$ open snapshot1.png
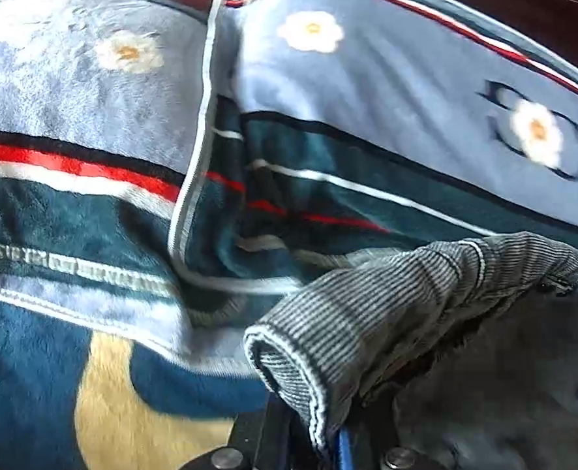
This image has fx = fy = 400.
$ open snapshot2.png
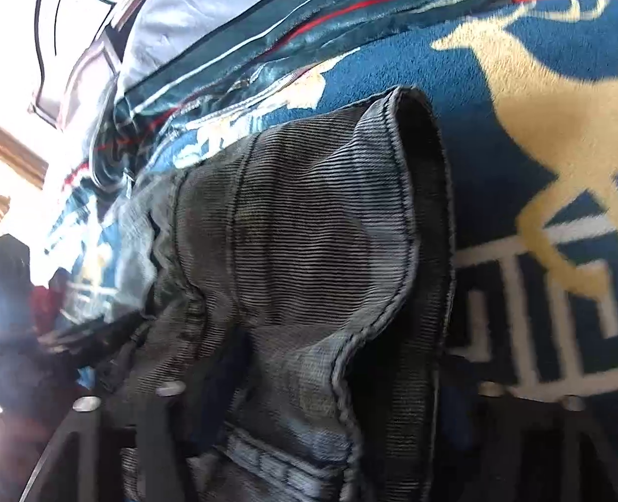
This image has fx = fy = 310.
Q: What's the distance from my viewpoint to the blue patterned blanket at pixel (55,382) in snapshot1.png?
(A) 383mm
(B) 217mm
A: B
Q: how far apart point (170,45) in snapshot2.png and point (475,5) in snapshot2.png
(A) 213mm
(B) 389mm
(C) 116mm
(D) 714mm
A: B
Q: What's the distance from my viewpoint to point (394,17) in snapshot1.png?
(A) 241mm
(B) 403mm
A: B
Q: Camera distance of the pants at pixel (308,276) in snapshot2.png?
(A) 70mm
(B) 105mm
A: B
